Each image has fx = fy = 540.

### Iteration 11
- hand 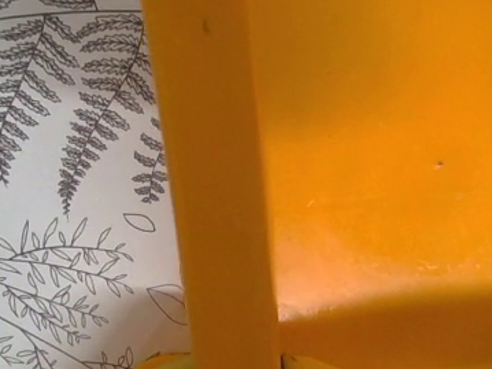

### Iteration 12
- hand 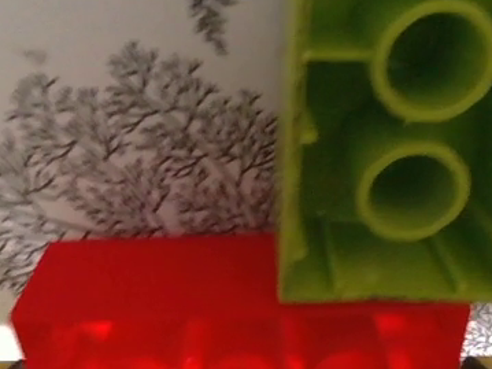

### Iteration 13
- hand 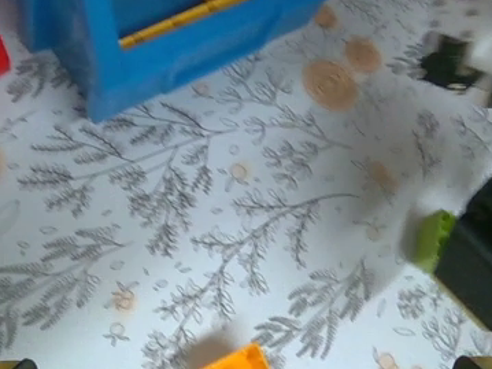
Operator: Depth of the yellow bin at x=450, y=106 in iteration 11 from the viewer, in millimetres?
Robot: Maybe 134 millimeters.
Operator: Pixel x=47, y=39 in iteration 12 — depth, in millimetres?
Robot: 77 millimeters, roughly.
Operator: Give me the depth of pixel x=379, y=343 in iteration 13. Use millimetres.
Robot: Depth: 296 millimeters.
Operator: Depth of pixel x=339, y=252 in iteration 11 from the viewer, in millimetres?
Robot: 145 millimeters, roughly.
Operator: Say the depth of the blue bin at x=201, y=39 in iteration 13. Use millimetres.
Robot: I'd say 261 millimeters.
